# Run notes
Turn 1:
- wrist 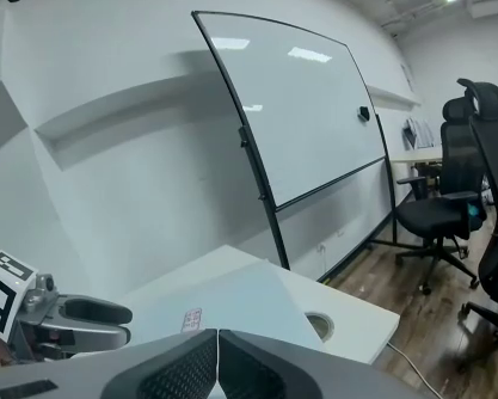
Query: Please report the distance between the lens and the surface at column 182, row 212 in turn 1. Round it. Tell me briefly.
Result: 32 in or so.
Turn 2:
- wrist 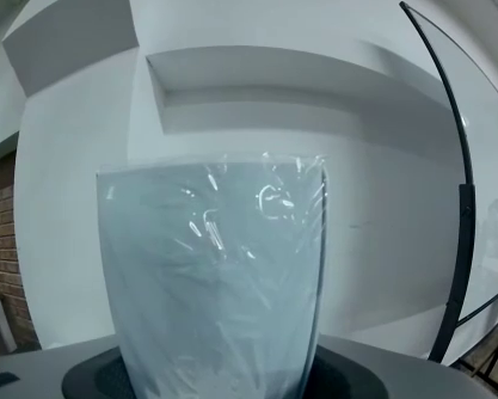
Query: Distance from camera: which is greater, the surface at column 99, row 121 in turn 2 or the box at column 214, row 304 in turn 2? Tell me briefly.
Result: The surface at column 99, row 121 in turn 2 lies farther out.
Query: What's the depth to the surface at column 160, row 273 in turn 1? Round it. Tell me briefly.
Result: Looks like 29 in.
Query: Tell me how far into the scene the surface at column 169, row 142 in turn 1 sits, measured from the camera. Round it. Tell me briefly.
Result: 31 in, roughly.
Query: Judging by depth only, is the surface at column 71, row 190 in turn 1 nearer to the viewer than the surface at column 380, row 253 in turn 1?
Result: yes
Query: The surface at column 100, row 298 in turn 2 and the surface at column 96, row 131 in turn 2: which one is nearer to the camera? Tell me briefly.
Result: The closer one is the surface at column 100, row 298 in turn 2.
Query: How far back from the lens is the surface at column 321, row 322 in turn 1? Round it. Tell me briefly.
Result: The surface at column 321, row 322 in turn 1 sits about 9 in away.
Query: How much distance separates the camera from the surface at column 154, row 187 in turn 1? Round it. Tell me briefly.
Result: It's 30 in away.
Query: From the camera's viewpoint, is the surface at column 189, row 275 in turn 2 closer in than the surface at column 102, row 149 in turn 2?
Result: yes
